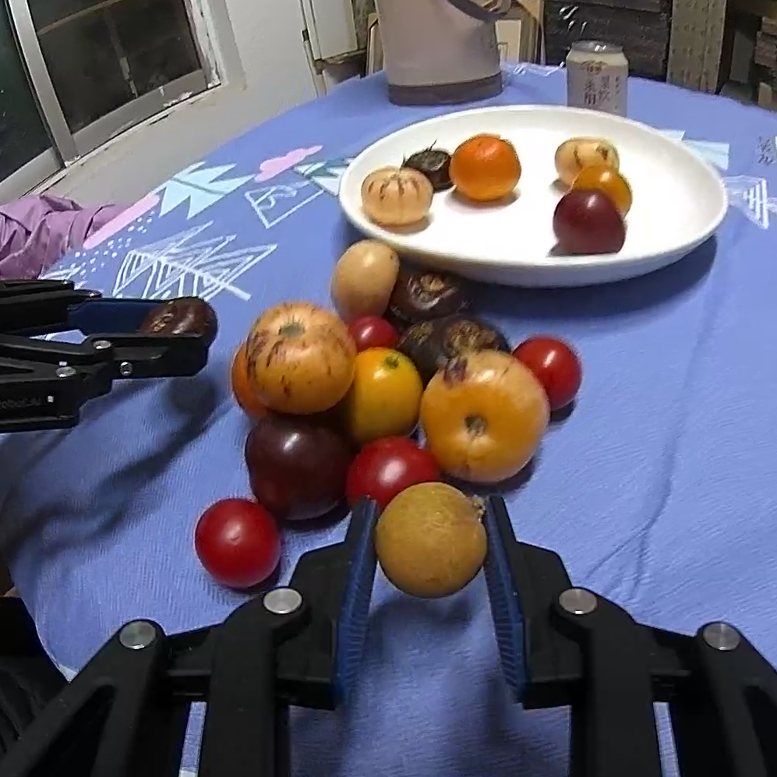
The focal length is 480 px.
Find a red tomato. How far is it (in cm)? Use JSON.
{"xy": [238, 535], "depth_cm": 14.2}
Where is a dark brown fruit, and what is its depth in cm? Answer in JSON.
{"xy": [419, 296], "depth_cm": 22.0}
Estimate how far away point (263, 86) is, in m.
1.27
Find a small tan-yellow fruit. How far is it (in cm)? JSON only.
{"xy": [428, 535], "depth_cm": 10.5}
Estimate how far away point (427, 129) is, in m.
0.36
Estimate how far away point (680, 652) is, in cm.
6.5
